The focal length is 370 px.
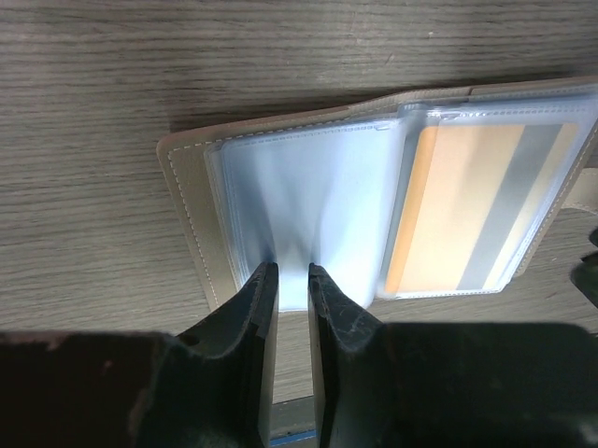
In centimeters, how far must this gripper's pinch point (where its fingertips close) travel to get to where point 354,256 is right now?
2.6

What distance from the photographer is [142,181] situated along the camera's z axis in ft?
0.389

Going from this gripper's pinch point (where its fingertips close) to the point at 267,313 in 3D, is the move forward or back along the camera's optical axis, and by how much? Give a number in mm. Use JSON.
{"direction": "back", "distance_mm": 56}

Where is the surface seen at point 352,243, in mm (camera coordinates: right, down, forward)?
(21, 7, 145)

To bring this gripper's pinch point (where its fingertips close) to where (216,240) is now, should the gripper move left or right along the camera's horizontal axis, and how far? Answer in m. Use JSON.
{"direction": "left", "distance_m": 0.028}

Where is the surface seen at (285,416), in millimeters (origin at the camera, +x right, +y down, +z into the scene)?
(-10, 137, 262)

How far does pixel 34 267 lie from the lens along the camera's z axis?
130mm

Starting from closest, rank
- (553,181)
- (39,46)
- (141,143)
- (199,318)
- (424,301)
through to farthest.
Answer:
1. (39,46)
2. (141,143)
3. (553,181)
4. (199,318)
5. (424,301)

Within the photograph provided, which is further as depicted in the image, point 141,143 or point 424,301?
point 424,301

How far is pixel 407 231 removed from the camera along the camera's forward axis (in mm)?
147

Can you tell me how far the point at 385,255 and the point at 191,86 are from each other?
99 millimetres

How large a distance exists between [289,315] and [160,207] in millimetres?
88

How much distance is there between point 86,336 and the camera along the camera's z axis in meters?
0.034

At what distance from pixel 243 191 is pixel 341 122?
0.129 feet

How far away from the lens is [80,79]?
0.314 feet

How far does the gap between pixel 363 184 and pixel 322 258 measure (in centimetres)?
3.6

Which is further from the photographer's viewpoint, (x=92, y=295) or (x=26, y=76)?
(x=92, y=295)

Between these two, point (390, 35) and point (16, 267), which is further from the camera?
point (16, 267)

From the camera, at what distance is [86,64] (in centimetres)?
9.4

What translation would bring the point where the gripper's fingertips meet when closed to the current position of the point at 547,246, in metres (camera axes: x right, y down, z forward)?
(0.140, -0.007, 0.052)

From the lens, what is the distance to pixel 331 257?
0.486 ft

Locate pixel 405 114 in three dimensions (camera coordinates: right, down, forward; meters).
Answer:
(0.034, -0.036, 0.117)

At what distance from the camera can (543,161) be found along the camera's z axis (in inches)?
5.17

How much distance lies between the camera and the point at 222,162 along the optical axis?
0.384 feet

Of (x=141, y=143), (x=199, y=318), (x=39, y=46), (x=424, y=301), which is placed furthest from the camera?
(x=424, y=301)

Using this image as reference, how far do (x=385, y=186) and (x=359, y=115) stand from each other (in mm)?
27

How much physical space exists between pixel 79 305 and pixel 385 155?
132 millimetres
